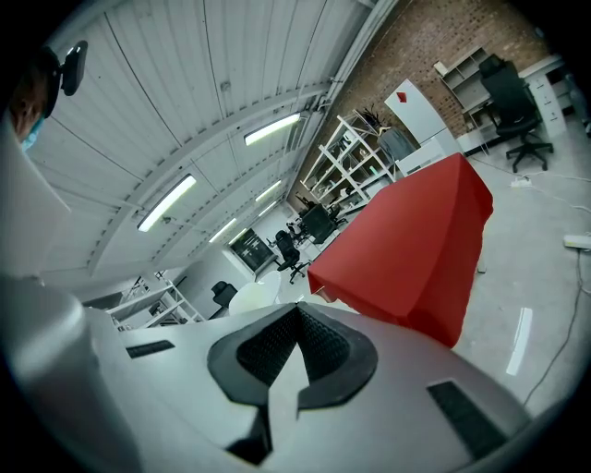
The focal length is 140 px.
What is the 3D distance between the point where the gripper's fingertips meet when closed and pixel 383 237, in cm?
43.9

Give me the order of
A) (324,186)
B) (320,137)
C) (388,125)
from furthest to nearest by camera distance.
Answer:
(324,186) → (320,137) → (388,125)

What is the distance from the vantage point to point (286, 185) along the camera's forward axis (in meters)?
5.60

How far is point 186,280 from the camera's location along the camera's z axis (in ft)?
13.53

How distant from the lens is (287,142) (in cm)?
340.0

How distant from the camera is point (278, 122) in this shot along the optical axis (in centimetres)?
202.6

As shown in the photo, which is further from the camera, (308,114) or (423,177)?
(308,114)

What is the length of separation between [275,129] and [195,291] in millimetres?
5530

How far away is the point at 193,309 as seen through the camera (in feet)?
7.91

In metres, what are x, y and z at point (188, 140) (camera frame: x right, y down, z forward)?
(-1.588, -1.351, 1.432)

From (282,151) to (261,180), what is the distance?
1269 mm

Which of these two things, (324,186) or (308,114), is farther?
(324,186)

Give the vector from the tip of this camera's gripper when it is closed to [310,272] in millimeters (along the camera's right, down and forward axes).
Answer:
(55, 129, 594)

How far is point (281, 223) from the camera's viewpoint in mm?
5554

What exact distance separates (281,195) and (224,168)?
3.07m

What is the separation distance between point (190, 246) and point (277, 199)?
3721mm

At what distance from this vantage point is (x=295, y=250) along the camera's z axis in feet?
10.39

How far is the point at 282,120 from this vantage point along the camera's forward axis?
6.703 feet

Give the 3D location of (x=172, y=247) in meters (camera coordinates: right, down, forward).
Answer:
(-3.324, 0.277, 2.852)

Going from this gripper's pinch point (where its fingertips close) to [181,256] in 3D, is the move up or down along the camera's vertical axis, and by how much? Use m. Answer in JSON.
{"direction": "down", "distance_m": 0.664}

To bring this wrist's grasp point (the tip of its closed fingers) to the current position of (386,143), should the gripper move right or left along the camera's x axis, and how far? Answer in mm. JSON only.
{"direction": "right", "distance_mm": 1503}

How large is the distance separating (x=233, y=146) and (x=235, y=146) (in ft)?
0.16

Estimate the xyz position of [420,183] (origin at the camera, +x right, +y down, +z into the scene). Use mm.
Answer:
(552, -246, 510)

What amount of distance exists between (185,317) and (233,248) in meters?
2.88

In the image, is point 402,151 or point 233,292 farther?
point 233,292

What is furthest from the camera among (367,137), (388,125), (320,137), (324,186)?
(324,186)

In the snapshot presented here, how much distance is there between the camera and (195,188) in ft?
7.85
